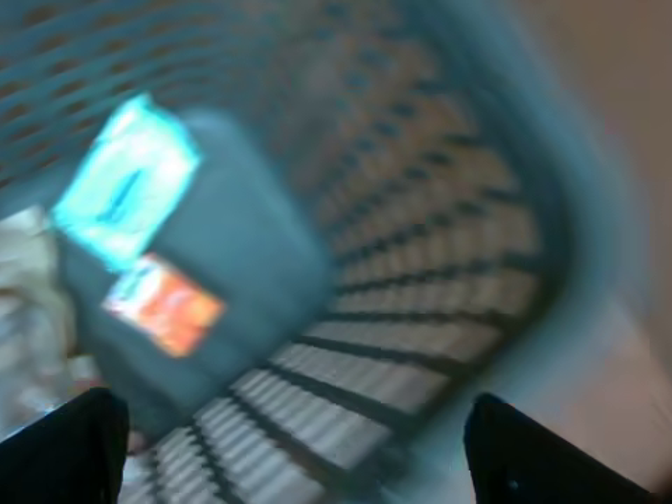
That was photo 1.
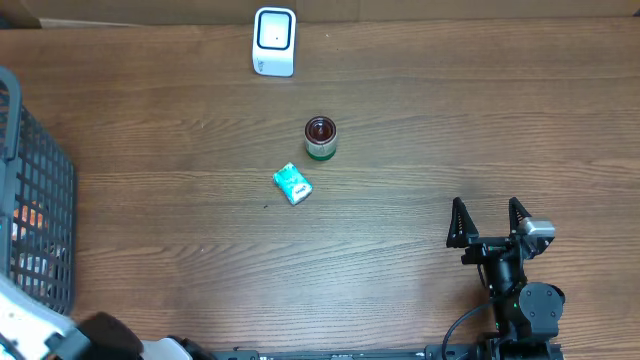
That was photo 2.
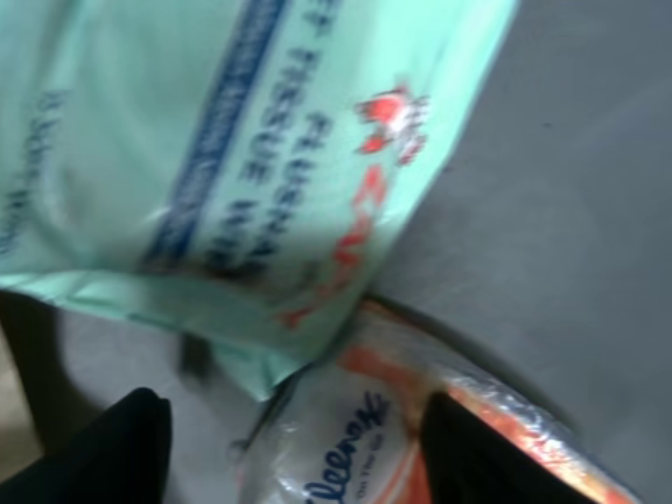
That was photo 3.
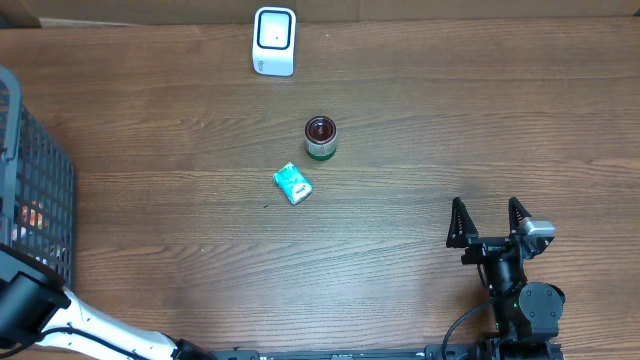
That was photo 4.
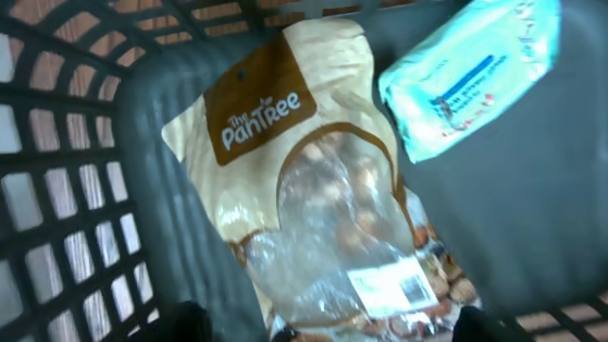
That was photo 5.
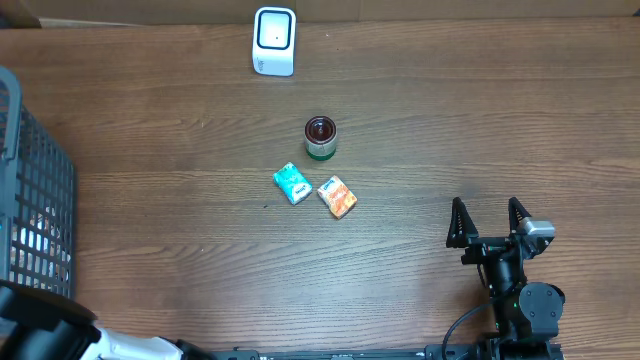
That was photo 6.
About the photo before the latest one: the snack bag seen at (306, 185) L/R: Left.
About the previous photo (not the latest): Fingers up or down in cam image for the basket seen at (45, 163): Up.
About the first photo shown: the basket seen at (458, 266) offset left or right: 98 millimetres right.
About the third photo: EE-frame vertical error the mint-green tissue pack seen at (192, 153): 58 millimetres up.
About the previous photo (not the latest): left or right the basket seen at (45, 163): Left.
